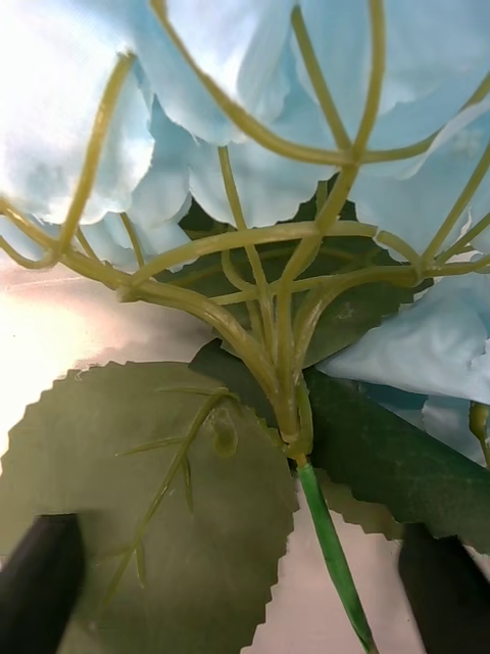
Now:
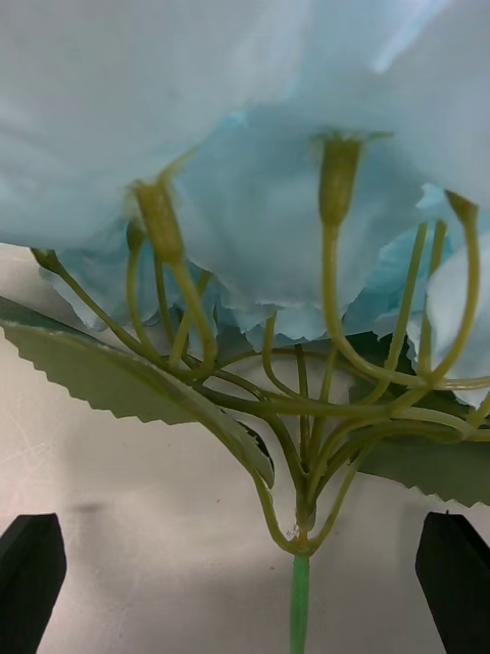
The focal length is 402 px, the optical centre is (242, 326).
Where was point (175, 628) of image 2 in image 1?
out of view
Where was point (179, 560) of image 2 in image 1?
out of view
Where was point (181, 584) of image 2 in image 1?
out of view
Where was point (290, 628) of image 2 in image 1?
out of view
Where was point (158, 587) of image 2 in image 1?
out of view
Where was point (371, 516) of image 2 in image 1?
out of view
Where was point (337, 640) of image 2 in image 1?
out of view
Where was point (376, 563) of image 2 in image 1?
out of view
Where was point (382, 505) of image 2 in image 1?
out of view
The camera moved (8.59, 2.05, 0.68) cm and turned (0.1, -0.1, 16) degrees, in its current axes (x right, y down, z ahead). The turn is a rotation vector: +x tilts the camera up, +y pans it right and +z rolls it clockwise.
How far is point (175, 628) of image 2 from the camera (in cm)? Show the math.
Match in image 1: out of view, so can't triangulate
Depth ≈ 12.1 cm
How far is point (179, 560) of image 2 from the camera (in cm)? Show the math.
Match in image 1: out of view, so can't triangulate
Depth ≈ 11.9 cm
